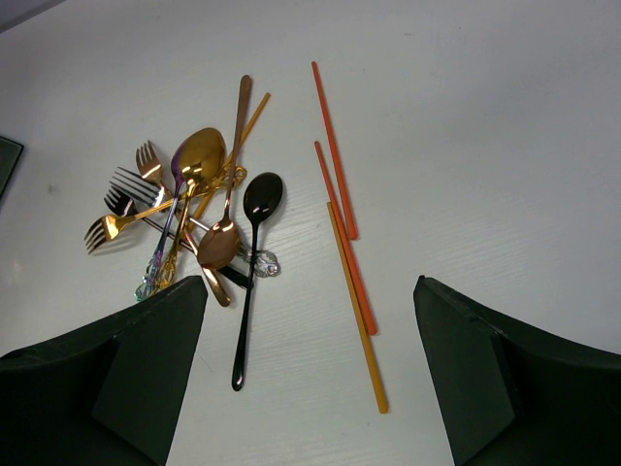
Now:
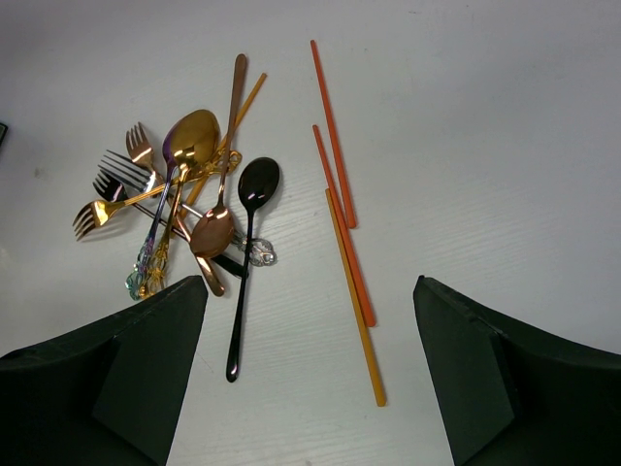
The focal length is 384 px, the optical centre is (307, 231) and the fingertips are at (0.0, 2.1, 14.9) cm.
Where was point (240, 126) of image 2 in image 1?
[245, 143]
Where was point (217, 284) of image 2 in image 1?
[224, 295]
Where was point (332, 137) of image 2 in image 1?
[333, 152]
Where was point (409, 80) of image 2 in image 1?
[407, 97]
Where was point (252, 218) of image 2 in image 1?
[256, 231]
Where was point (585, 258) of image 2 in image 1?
[585, 265]
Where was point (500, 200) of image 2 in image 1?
[498, 210]
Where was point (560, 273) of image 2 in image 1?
[560, 279]
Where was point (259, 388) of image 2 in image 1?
[264, 397]
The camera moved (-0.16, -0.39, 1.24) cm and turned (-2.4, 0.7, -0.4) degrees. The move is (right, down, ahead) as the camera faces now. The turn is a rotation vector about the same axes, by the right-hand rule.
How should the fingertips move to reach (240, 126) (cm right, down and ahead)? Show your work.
In image 1: (245, 143)
Lens distortion: small
Without the rotation = (245, 143) rotated by (2.4, -0.7, 0.4) degrees = (240, 125)
Disparity in y = 125 − 126 = -1 px, too small to triangulate
Depth by eye ≈ 37.6 cm
Right of the camera = (x − centre x) × depth ÷ focal length = (240 − 307) × 37.6 ÷ 384 = -6.6 cm
Down from the camera = (y − centre y) × depth ÷ focal length = (126 − 231) × 37.6 ÷ 384 = -10.3 cm
From the fingertips = (right, down, depth) − fingertips = (-6.6, -10.3, 37.6) − (0.0, 2.1, 14.9) = (-6.6, -12.4, 22.7) cm
Between the fingers? no
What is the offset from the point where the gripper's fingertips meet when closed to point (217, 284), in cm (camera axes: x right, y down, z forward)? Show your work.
In image 1: (224, 295)
Lens distortion: small
Without the rotation = (224, 295) rotated by (2.4, -0.7, 0.4) degrees = (219, 278)
Disparity in y = 278 − 284 = -6 px, too small to triangulate
Depth by eye ≈ 35.2 cm
Right of the camera = (x − centre x) × depth ÷ focal length = (217 − 307) × 35.2 ÷ 384 = -8.3 cm
Down from the camera = (y − centre y) × depth ÷ focal length = (284 − 231) × 35.2 ÷ 384 = 4.9 cm
From the fingertips = (right, down, depth) − fingertips = (-8.3, 4.9, 35.2) − (0.0, 2.1, 14.9) = (-8.3, 2.8, 20.3) cm
Between the fingers? no
